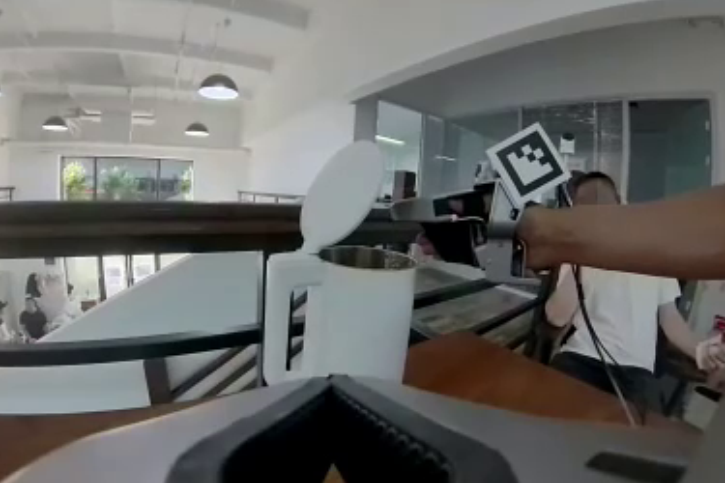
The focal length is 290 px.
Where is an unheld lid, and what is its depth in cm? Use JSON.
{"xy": [341, 198], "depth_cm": 31.8}
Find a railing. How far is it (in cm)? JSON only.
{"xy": [82, 236], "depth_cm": 33.7}
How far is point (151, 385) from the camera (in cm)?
171.3
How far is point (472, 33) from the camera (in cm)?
171.2
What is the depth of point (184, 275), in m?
1.865
